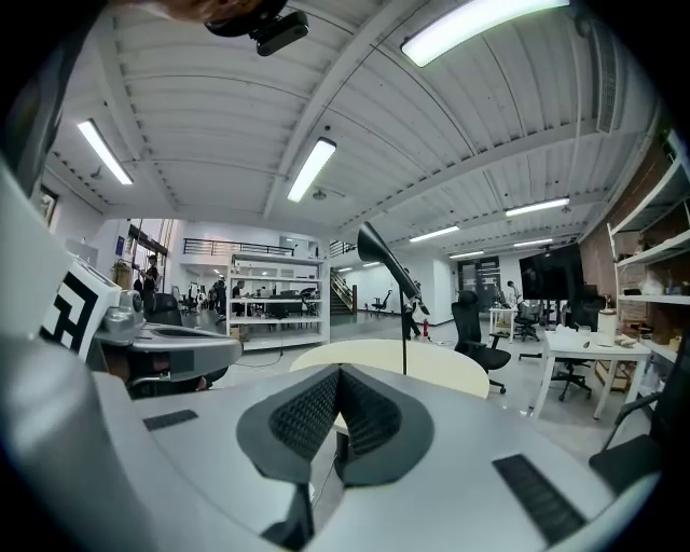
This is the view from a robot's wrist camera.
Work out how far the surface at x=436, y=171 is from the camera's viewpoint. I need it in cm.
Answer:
203.6 cm.
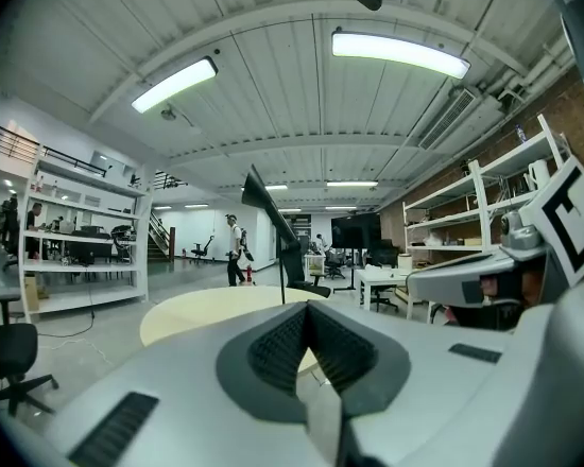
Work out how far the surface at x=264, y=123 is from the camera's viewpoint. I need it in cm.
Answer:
226.0 cm.
